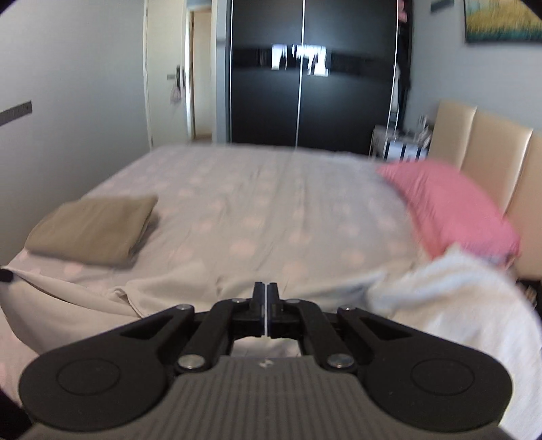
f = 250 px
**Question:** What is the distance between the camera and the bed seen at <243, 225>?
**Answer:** 0.8m

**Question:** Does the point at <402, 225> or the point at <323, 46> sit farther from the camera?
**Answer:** the point at <323, 46>

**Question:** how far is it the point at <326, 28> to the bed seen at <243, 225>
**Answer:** 2.1m

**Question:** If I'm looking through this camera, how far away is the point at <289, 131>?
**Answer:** 2.2m

